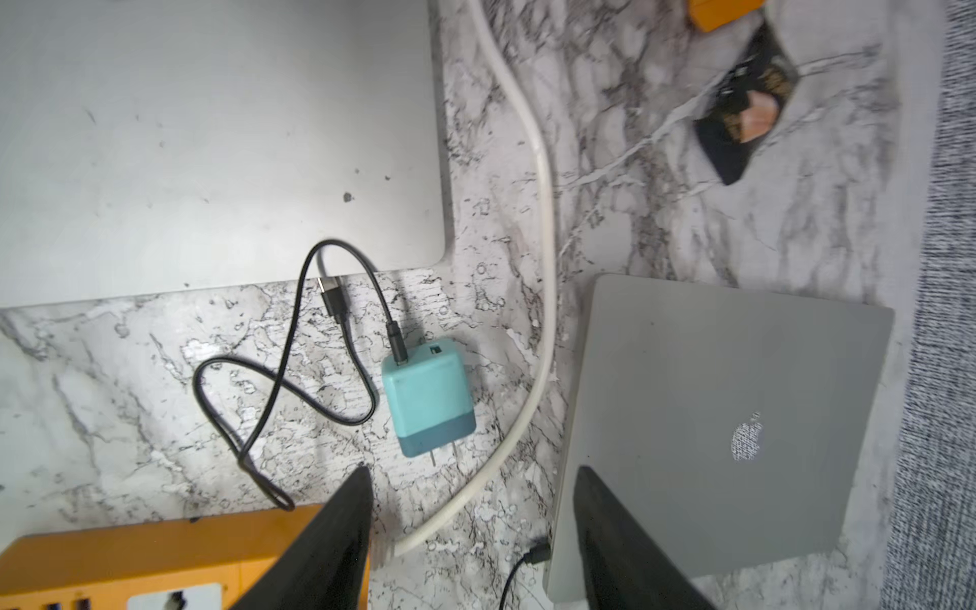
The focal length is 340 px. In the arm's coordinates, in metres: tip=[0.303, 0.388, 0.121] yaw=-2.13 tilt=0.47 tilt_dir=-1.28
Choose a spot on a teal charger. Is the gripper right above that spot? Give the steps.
Teal charger: at (432, 409)
Spot straight below the gripper: (428, 386)
Gap right in the image ≈ 0.002 m
Gap up in the image ≈ -0.011 m
Image right, in the arm's axes = (cos(yaw), sin(yaw)) = (cos(-2.13), sin(-2.13)) = (-0.531, -0.848)
Image up, in the arm's axes = (-sin(yaw), cos(yaw)) = (0.848, -0.531)
Move = gap right × image right + gap up × image up = 0.002 × (-0.531, -0.848) + (-0.011) × (0.848, -0.531) = (-0.010, 0.004) m
Target = tip + move = (0.303, 0.388) + (-0.010, 0.004) = (0.293, 0.392) m
Distance to move = √((-0.010)² + 0.004²) = 0.011 m
Lined up (within 0.02 m)? 0.011 < 0.02, so yes
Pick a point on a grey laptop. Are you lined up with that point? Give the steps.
Grey laptop: at (717, 424)
Spot straight below the gripper: (428, 386)
Gap right in the image ≈ 0.220 m
Gap up in the image ≈ -0.058 m
Image right, in the arm's axes = (cos(yaw), sin(yaw)) = (cos(-2.13), sin(-2.13)) = (-0.531, -0.848)
Image up, in the arm's axes = (-sin(yaw), cos(yaw)) = (0.848, -0.531)
Move = gap right × image right + gap up × image up = 0.220 × (-0.531, -0.848) + (-0.058) × (0.848, -0.531) = (-0.166, -0.156) m
Target = tip + move = (0.303, 0.388) + (-0.166, -0.156) = (0.137, 0.232) m
Distance to move = √((-0.166)² + (-0.156)²) = 0.228 m
Lined up (within 0.02 m)? 0.228 ≥ 0.02, so no
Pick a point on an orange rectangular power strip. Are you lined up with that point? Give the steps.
Orange rectangular power strip: at (72, 570)
Spot straight below the gripper: (428, 386)
Gap right in the image ≈ -0.148 m
Gap up in the image ≈ -0.063 m
Image right, in the arm's axes = (cos(yaw), sin(yaw)) = (cos(-2.13), sin(-2.13)) = (-0.531, -0.848)
Image up, in the arm's axes = (-sin(yaw), cos(yaw)) = (0.848, -0.531)
Move = gap right × image right + gap up × image up = -0.148 × (-0.531, -0.848) + (-0.063) × (0.848, -0.531) = (0.025, 0.159) m
Target = tip + move = (0.303, 0.388) + (0.025, 0.159) = (0.328, 0.547) m
Distance to move = √(0.025² + 0.159²) = 0.161 m
Lined up (within 0.02 m)? 0.161 ≥ 0.02, so no
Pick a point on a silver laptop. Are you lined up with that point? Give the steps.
Silver laptop: at (215, 134)
Spot straight below the gripper: (428, 386)
Gap right in the image ≈ -0.086 m
Gap up in the image ≈ 0.108 m
Image right, in the arm's axes = (cos(yaw), sin(yaw)) = (cos(-2.13), sin(-2.13)) = (-0.531, -0.848)
Image up, in the arm's axes = (-sin(yaw), cos(yaw)) = (0.848, -0.531)
Move = gap right × image right + gap up × image up = -0.086 × (-0.531, -0.848) + 0.108 × (0.848, -0.531) = (0.137, 0.016) m
Target = tip + move = (0.303, 0.388) + (0.137, 0.016) = (0.440, 0.404) m
Distance to move = √(0.137² + 0.016²) = 0.138 m
Lined up (within 0.02 m)? 0.138 ≥ 0.02, so no
